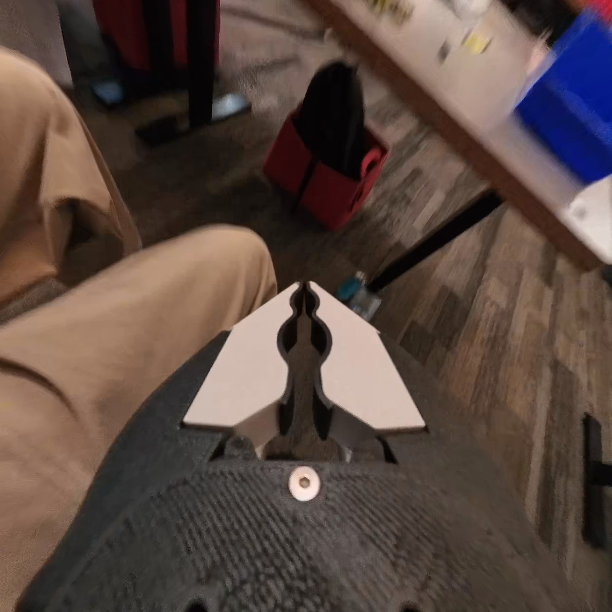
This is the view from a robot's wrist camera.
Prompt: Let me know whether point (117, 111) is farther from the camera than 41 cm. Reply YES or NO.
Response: YES

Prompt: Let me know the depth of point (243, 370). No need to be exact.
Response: approximately 8 cm

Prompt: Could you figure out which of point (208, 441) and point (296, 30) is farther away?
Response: point (296, 30)

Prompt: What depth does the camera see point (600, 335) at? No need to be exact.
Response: approximately 167 cm

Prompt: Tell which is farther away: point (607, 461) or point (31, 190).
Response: point (607, 461)

